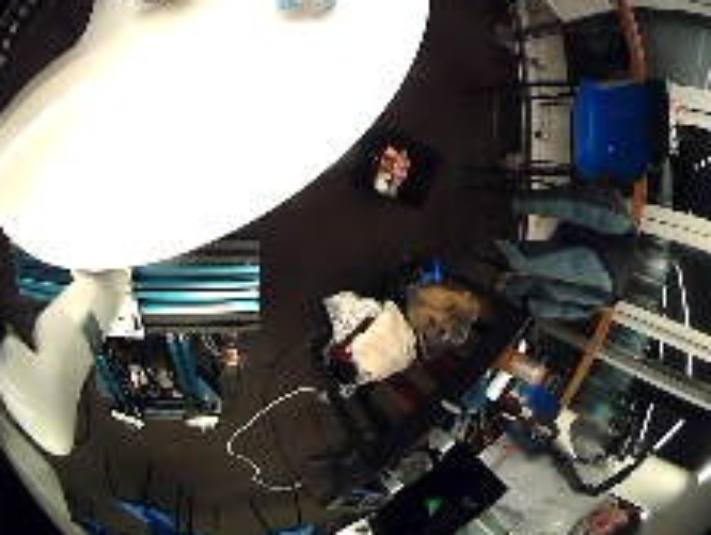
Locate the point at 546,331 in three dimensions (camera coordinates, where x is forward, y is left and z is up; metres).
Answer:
(2.240, -2.147, -0.822)

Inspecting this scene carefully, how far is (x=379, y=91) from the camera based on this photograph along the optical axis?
0.336 metres

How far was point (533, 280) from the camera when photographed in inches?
43.62

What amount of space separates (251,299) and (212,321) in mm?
92

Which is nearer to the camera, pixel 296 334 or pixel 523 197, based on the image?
pixel 523 197

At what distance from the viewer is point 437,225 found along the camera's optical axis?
1.479 metres

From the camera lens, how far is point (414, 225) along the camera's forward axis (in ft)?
4.580

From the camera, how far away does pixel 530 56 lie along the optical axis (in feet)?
4.096

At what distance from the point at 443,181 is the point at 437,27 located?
3.421ft

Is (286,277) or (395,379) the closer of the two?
(286,277)

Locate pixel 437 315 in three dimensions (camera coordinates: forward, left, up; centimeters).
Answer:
(104.2, -36.0, -22.2)

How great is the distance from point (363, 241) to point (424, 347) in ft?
2.233

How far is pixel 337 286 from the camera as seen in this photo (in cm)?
131.3

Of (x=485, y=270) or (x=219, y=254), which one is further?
(x=485, y=270)

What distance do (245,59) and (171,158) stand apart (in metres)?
0.171

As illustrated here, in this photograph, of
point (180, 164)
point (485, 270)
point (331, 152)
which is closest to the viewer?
point (180, 164)

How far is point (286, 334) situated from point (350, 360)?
0.366 meters

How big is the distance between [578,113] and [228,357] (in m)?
1.804

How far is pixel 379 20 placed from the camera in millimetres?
279

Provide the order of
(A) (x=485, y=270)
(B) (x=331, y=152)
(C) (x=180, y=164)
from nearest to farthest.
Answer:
(C) (x=180, y=164), (B) (x=331, y=152), (A) (x=485, y=270)

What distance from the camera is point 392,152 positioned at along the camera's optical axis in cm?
111.8

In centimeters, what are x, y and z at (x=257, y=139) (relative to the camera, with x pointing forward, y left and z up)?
(29.9, 14.2, 17.4)

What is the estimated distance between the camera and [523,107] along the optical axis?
4.924 feet
